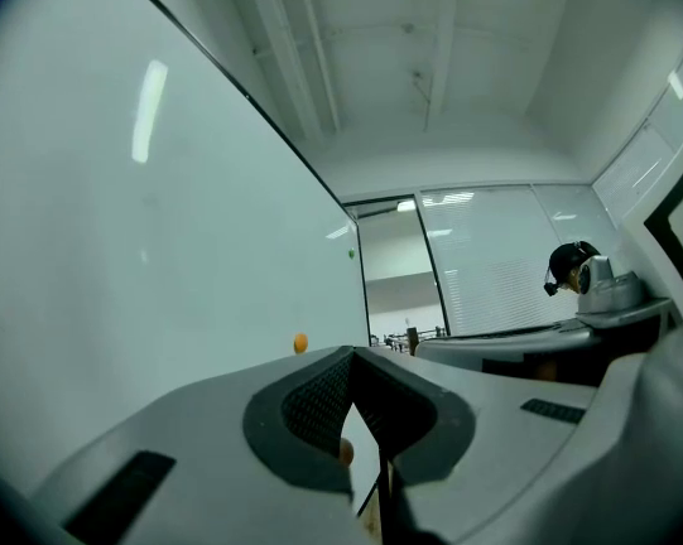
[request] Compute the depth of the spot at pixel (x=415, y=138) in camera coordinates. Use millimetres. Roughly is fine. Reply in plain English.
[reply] Looks like 1600 millimetres.
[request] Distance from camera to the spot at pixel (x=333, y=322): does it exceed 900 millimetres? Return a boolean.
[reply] False
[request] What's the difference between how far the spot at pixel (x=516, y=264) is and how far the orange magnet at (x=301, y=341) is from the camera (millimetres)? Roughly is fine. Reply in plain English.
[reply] Estimated 845 millimetres.
